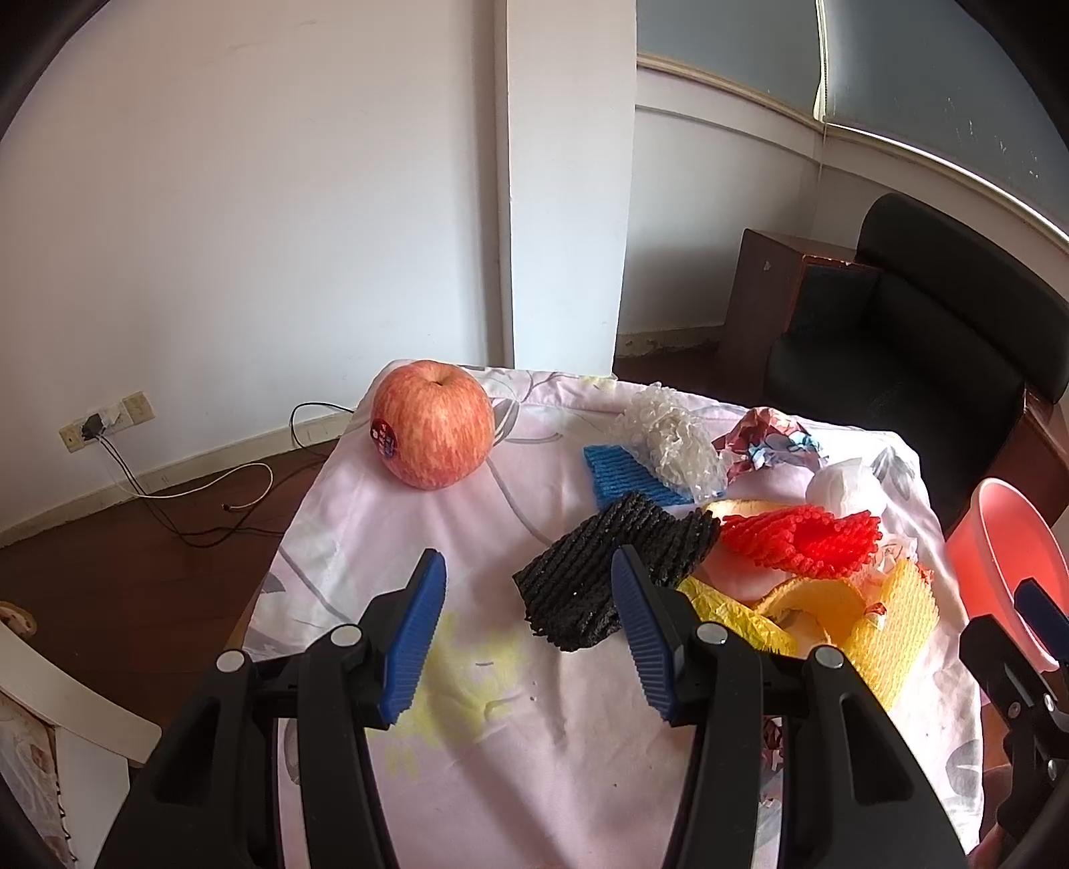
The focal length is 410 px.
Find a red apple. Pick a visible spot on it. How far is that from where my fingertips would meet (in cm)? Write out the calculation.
Where the fingertips would meet: pixel (531, 561), depth ≈ 13.1 cm
Red apple: pixel (433, 422), depth ≈ 23.2 cm
Forward = object depth − fingertip depth = 23.2 − 13.1 = 10.1 cm
Right of the fingertips ≈ -5.7 cm
Down from the fingertips ≈ -5.3 cm
Straight-line distance = √(forward² + right² + down²) = √(10.1² + (-5.7)² + (-5.3)²) = 12.8 cm
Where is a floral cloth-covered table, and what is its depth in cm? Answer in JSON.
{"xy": [534, 748], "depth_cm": 15.3}
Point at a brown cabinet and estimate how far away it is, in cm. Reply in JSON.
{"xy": [768, 301], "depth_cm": 76.9}
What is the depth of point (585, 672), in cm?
18.3
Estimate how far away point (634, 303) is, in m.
1.231
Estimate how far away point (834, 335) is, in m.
0.778
